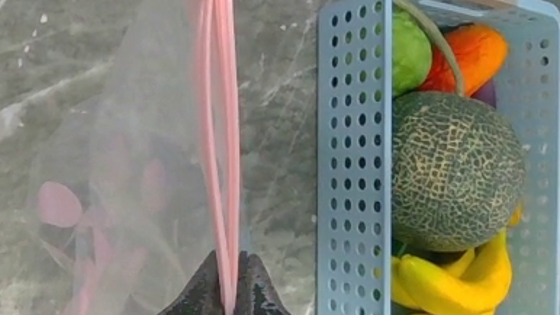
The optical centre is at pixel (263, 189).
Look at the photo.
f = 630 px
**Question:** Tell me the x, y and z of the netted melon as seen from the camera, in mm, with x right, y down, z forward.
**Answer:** (126, -21, 404)

